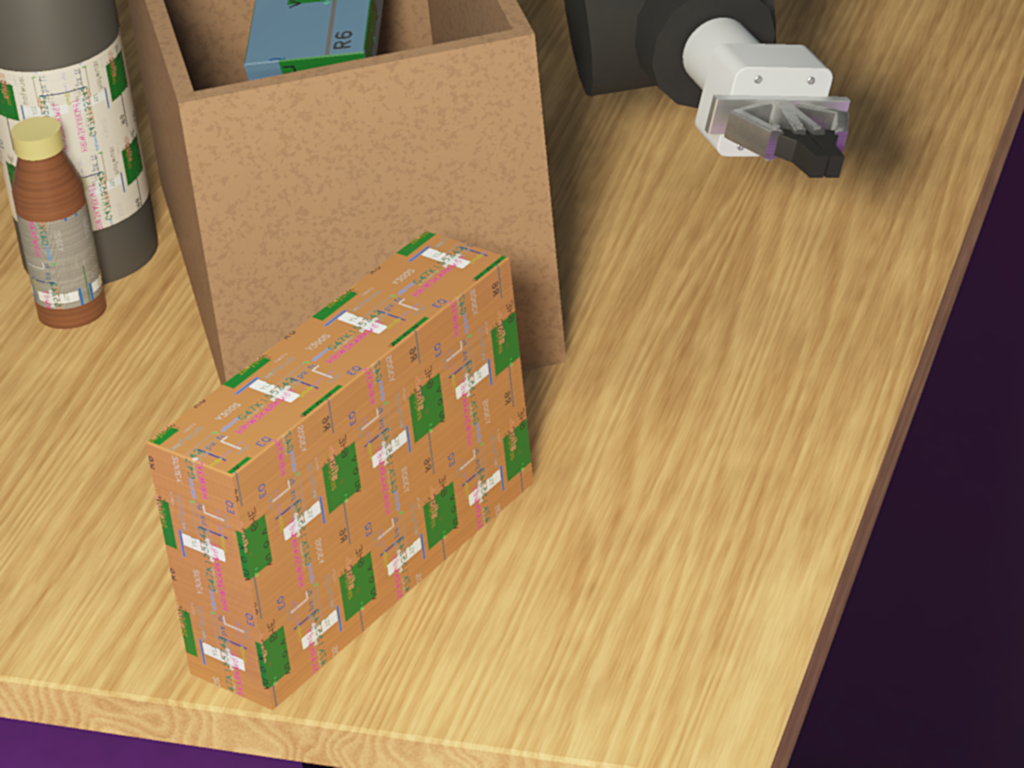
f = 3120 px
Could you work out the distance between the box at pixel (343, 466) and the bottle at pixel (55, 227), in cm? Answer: 37
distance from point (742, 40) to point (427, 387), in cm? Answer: 31
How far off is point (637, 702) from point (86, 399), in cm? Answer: 45
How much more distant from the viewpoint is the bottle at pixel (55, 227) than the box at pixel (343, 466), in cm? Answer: 29
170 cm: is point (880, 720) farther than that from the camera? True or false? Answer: true
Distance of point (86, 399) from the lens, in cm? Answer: 186
